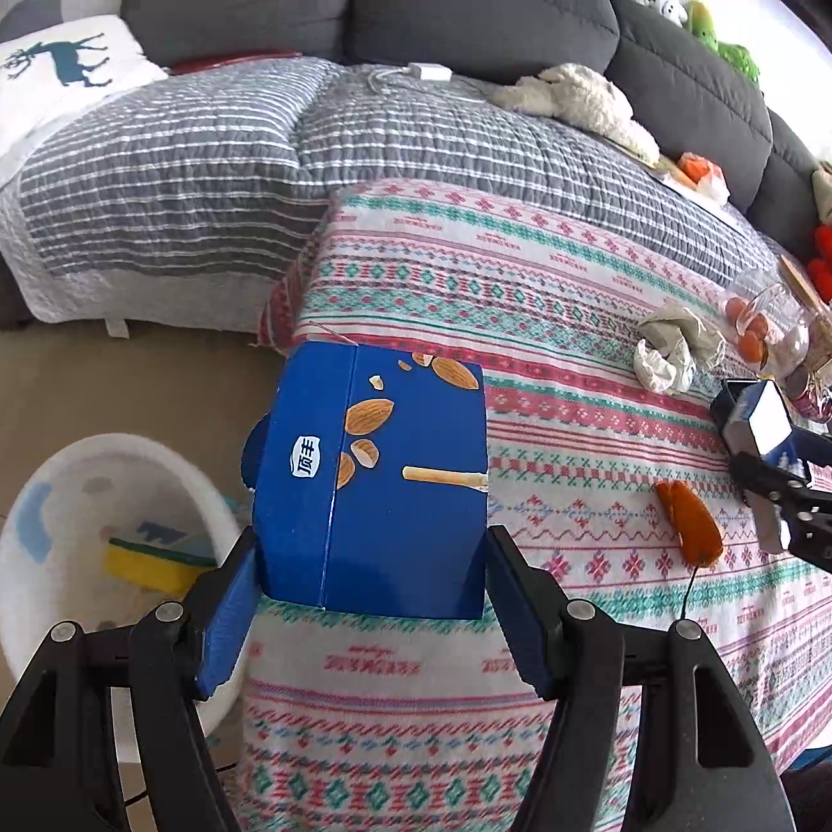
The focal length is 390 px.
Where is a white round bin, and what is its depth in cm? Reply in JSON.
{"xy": [70, 512], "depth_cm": 20.9}
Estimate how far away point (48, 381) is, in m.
0.529
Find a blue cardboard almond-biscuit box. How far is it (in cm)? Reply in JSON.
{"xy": [374, 477], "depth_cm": 11.7}
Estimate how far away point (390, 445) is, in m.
0.121
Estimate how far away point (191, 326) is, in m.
0.531
